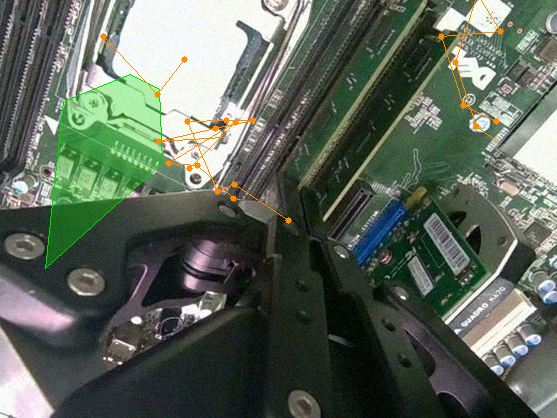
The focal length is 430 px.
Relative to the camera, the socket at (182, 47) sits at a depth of one hundred sixty millimetres.
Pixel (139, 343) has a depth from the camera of two hundred twenty-five millimetres.
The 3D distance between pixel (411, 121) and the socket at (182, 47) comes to ninety-eight millimetres.
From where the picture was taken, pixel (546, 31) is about one hundred sixty-six millimetres away.
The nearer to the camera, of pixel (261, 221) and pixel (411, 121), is pixel (261, 221).
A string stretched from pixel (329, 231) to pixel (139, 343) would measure one hundred twenty millimetres.
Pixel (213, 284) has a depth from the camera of one hundred thirteen millimetres.
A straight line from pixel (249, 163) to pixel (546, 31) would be one hundred twenty-six millimetres long.
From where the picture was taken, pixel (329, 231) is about two hundred two millimetres away.
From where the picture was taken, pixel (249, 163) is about one hundred eighty-eight millimetres away.
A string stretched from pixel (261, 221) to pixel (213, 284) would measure twenty-eight millimetres.
